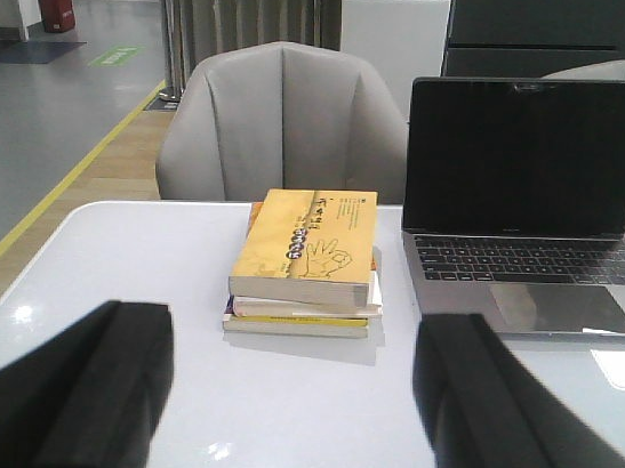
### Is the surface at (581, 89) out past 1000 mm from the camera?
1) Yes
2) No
2) No

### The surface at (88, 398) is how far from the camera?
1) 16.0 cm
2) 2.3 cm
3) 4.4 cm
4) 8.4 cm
4) 8.4 cm

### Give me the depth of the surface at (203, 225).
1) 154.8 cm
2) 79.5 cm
2) 79.5 cm

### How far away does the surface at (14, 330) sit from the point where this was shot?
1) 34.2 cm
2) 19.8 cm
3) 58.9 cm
3) 58.9 cm

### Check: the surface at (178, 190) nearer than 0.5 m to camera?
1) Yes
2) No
2) No

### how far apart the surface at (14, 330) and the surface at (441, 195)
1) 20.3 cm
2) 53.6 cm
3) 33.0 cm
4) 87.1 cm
2) 53.6 cm

